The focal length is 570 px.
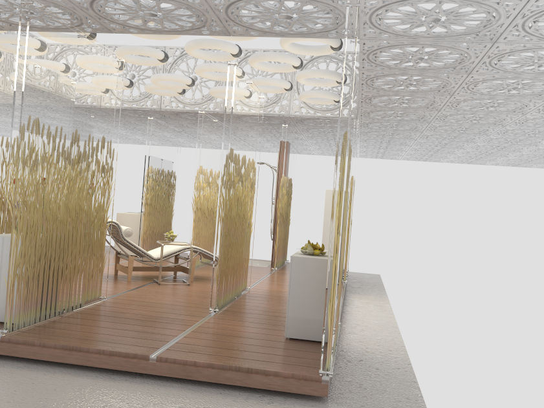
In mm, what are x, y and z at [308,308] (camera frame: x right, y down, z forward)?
(318, 906, 4974)

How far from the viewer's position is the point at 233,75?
613cm

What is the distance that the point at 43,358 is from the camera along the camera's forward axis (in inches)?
166

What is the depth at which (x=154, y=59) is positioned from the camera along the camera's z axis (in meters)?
8.00

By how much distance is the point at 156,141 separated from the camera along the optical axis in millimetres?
10788

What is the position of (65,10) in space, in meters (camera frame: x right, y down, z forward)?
(-1.89, -1.77, 5.19)

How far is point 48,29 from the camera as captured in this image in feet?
15.2

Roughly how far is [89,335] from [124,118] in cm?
851

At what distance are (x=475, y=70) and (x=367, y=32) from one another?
1728mm

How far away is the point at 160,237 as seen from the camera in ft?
37.4

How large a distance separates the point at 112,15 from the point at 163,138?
5.92 meters

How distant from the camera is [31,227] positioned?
4.61 metres

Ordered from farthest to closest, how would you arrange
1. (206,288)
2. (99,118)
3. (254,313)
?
(206,288) → (254,313) → (99,118)

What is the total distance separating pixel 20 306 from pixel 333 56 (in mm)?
7470

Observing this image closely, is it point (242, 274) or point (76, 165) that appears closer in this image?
point (76, 165)

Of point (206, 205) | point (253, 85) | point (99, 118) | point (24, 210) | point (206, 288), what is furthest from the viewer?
point (206, 205)

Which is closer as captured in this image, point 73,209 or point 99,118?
point 73,209

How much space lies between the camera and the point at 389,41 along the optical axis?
5.48 meters

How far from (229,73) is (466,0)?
8.21 ft

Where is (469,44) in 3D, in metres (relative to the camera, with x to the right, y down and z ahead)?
(1.85, -1.49, 5.41)

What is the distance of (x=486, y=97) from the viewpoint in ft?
25.1

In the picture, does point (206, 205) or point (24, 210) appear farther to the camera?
point (206, 205)

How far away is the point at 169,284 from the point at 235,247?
157cm
